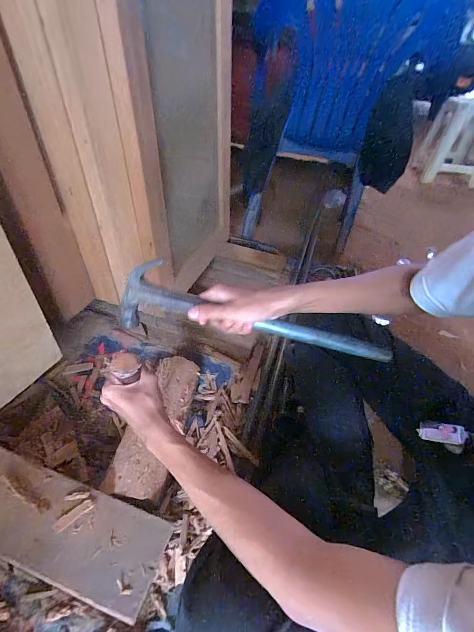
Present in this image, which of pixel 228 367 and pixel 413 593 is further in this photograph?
pixel 228 367

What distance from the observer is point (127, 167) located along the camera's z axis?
23.07 inches

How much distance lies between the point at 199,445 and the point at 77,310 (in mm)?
487

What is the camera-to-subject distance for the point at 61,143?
58.9 cm

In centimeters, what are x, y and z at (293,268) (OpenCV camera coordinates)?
(19.7, -16.4, 104.7)

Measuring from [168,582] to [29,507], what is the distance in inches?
9.36

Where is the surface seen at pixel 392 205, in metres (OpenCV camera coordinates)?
(0.521, -0.370, 1.015)

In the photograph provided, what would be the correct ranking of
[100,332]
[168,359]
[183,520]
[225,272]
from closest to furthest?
1. [183,520]
2. [168,359]
3. [100,332]
4. [225,272]

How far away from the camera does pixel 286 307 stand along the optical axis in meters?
0.407

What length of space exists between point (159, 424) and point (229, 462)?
21.9 cm

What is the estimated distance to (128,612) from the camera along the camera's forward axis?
1.307 feet

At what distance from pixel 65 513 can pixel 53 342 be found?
0.331 metres

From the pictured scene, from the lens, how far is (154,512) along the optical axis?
49.2cm

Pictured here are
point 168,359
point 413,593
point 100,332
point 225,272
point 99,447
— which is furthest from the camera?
point 225,272

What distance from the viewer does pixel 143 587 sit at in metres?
0.412

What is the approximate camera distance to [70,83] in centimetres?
49.6

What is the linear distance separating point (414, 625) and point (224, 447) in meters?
0.443

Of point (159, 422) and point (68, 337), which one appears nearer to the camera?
point (159, 422)

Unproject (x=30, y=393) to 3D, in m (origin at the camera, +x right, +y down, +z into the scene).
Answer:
(-0.457, 0.173, 0.669)

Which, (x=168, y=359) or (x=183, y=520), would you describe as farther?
(x=168, y=359)

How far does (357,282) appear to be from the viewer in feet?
1.409

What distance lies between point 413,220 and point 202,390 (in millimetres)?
940

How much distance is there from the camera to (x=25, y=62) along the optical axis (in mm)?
507
